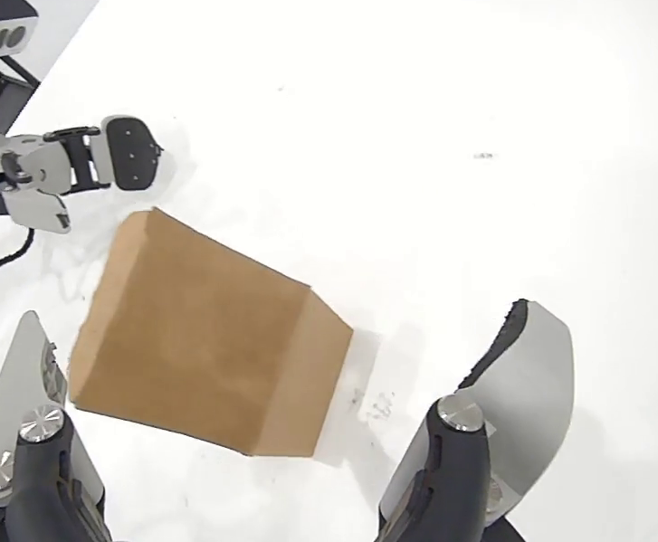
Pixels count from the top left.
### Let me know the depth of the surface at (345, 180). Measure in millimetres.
I'd estimate 318mm.

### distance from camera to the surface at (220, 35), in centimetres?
The surface at (220, 35) sits about 43.4cm away.

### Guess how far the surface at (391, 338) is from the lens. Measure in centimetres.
26.4cm, roughly.

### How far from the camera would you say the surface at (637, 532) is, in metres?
I'd estimate 0.196m.

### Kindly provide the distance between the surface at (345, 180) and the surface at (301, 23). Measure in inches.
~7.2in

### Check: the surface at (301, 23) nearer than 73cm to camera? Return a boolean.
True

